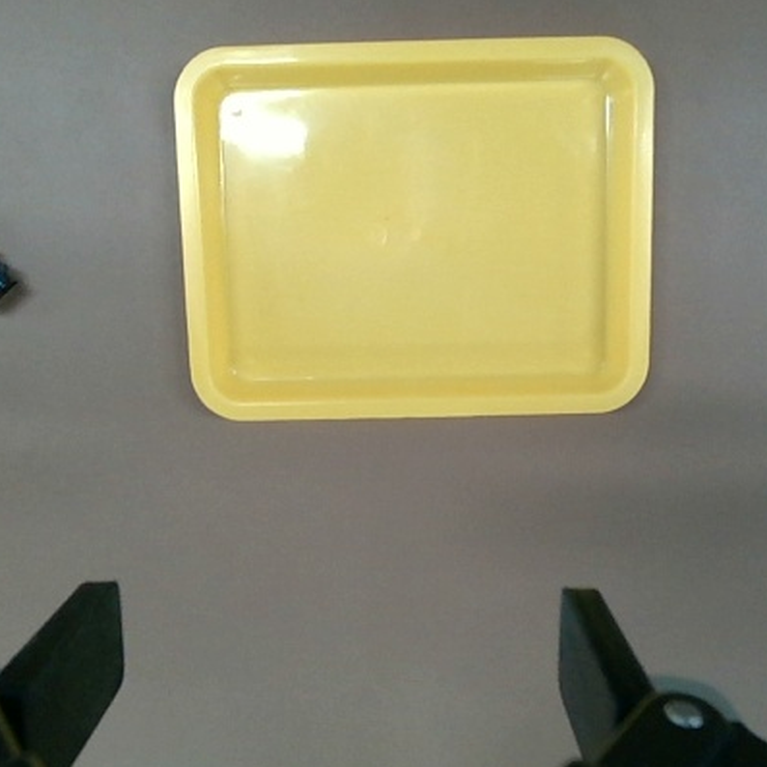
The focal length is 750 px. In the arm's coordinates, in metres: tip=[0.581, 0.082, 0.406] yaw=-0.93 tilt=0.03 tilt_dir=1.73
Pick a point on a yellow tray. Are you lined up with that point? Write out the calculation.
Yellow tray: pixel (418, 228)
Going straight down, the gripper lands at: (392, 355)
Gap right in the image ≈ 0.021 m
Gap up in the image ≈ 0.094 m
Image right, in the arm's axes = (cos(yaw), sin(yaw)) = (cos(-0.93), sin(-0.93)) = (0.598, -0.802)
Image up, in the arm's axes = (-sin(yaw), cos(yaw)) = (0.802, 0.598)
Move = gap right × image right + gap up × image up = 0.021 × (0.598, -0.802) + 0.094 × (0.802, 0.598) = (0.088, 0.039) m
Target = tip + move = (0.581, 0.082) + (0.088, 0.039) = (0.669, 0.121) m
Length of the move = √(0.088² + 0.039²) = 0.096 m
Lined up (within 0.02 m)? 0.096 ≥ 0.02, so no
